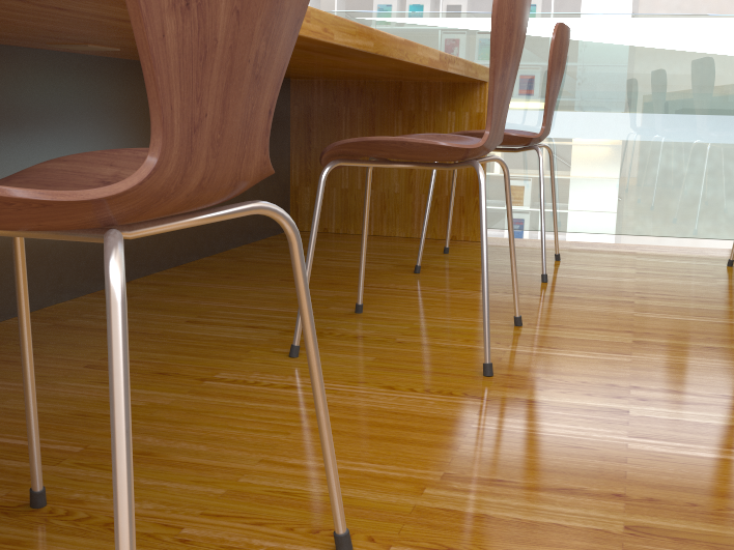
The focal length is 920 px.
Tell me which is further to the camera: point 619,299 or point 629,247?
point 629,247

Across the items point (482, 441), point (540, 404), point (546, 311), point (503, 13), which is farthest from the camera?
point (546, 311)

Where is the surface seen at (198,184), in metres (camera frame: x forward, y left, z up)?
(0.67, 0.12, 0.06)

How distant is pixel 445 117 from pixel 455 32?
1.05 feet

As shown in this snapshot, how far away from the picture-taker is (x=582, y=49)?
10.6 ft

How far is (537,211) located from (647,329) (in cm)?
143

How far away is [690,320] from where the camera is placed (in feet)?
6.76

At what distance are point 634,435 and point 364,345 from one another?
2.06 ft

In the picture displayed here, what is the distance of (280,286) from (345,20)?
2.90 ft

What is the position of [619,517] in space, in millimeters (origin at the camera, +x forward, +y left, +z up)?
(1029, -287, -276)

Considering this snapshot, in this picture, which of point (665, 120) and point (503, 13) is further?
point (665, 120)

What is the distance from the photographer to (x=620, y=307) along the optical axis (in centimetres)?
219

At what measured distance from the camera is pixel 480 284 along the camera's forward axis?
8.06ft

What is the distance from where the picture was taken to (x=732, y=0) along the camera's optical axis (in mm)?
12087

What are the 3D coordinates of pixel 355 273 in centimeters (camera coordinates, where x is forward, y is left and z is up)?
(258, 3, 0)

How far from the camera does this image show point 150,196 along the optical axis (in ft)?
2.01

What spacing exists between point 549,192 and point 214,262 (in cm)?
129

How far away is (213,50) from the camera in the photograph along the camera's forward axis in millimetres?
635

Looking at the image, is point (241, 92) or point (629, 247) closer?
point (241, 92)

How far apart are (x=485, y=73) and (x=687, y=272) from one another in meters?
0.96

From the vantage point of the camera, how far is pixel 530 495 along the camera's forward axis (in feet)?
3.56

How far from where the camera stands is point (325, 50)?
176 centimetres

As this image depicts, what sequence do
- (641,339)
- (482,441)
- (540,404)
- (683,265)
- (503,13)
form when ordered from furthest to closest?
(683,265) > (641,339) > (503,13) > (540,404) > (482,441)
